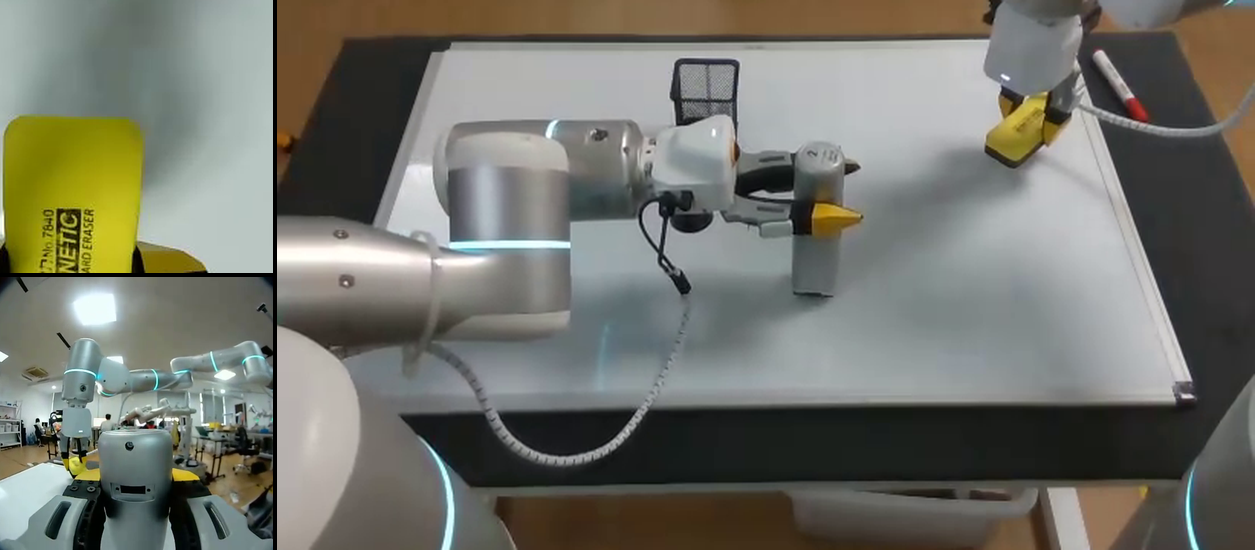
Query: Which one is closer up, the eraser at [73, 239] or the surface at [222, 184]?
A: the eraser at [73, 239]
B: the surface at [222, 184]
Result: A
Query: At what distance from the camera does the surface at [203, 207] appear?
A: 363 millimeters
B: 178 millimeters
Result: B
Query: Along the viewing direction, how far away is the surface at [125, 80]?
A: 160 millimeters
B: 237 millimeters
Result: A
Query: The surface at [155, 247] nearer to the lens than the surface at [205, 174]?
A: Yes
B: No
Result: A
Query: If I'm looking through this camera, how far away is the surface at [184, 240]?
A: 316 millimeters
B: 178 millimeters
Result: B
